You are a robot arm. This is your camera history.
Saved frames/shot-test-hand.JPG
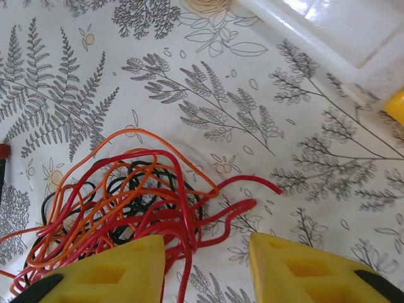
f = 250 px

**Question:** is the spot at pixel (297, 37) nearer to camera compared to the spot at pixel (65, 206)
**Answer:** Yes.

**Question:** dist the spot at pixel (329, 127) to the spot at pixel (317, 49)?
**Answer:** 4.1cm.

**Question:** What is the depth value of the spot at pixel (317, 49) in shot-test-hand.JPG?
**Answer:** 10.5cm.

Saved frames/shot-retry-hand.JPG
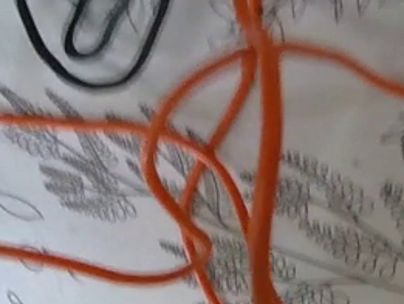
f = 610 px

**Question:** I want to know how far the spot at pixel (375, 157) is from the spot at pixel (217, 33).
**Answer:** 3.3cm.

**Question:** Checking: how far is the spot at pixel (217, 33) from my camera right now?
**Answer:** 9.9cm.

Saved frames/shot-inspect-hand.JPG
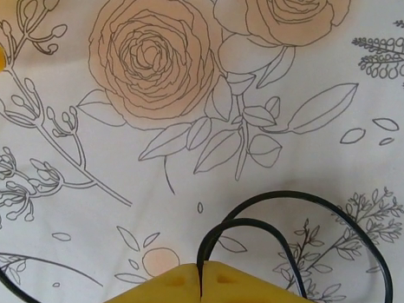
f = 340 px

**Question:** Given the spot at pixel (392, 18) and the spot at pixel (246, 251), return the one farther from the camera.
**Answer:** The spot at pixel (246, 251).

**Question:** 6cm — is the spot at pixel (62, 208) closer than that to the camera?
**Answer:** No.

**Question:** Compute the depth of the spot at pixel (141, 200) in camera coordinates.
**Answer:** 10.6cm.

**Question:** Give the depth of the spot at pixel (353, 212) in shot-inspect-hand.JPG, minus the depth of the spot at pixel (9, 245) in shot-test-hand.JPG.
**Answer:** -8.6cm.

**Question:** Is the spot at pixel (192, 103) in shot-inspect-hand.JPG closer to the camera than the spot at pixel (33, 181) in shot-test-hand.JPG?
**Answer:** Yes.

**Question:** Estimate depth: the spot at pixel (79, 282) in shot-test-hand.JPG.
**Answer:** 6.1cm.

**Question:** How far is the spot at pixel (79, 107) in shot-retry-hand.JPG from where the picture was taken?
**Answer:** 11.3cm.

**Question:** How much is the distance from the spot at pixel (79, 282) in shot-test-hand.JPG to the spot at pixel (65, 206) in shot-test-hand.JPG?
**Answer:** 8.9cm.

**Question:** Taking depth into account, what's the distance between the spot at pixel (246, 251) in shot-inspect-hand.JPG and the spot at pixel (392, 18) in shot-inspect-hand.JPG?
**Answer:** 7.5cm.

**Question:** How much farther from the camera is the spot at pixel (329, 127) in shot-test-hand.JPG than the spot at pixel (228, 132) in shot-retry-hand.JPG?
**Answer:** 2.2cm.

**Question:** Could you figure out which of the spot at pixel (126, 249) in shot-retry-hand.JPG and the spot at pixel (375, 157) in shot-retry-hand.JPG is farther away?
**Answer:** The spot at pixel (126, 249) in shot-retry-hand.JPG.

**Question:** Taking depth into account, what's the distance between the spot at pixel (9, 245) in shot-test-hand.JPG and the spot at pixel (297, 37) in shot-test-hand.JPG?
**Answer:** 23.5cm.

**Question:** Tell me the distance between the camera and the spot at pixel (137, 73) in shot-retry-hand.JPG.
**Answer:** 10.6cm.

